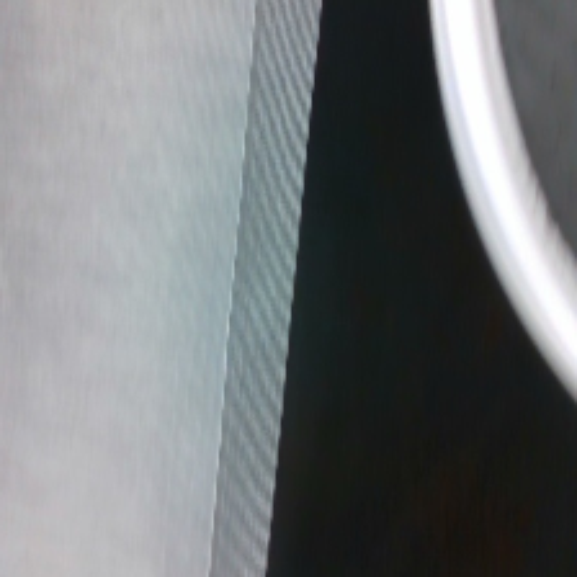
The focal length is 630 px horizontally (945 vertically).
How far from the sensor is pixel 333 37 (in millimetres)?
390

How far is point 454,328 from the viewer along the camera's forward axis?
39.3 centimetres

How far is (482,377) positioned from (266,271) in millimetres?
144

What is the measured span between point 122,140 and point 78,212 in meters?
0.05

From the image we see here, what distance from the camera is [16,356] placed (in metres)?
0.47

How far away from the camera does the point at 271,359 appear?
42.5 cm

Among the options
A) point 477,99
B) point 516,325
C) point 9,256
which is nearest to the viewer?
point 477,99

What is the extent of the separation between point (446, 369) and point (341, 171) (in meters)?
0.11

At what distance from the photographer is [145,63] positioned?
422mm

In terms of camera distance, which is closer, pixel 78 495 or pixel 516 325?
pixel 516 325

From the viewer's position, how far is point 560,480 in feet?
1.28

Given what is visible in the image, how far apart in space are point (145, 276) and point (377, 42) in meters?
0.19

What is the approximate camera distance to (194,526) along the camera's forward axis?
455 millimetres

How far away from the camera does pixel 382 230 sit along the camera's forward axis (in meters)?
0.40

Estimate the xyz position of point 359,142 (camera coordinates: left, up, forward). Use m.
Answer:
(-0.038, 0.061, 0.393)

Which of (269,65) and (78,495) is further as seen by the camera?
(78,495)

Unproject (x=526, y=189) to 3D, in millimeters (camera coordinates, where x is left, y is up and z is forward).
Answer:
(-75, 22, 210)

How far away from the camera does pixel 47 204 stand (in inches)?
17.74

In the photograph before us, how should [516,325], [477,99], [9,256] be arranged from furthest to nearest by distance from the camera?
1. [9,256]
2. [516,325]
3. [477,99]

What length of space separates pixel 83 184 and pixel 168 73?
0.269 feet

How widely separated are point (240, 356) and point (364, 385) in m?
0.09

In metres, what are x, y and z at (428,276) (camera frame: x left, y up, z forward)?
(-0.081, 0.005, 0.393)

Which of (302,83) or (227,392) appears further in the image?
(227,392)
